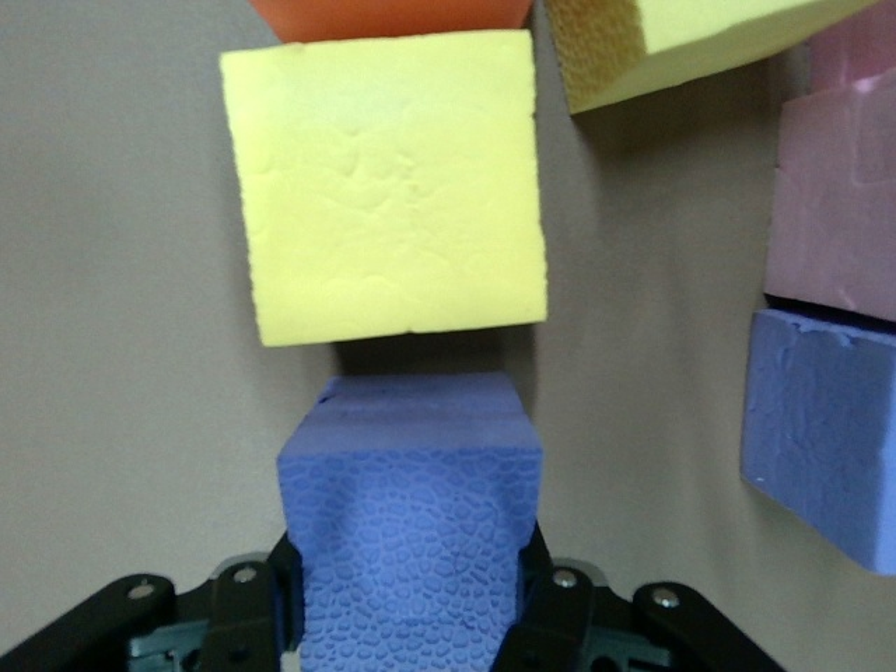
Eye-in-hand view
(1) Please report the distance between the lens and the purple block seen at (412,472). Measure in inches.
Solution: 4.7 inches
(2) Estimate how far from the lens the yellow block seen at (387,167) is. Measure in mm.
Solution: 110 millimeters
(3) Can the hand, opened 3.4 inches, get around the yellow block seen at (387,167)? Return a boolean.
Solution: True
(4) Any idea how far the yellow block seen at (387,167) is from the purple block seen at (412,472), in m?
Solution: 0.065 meters
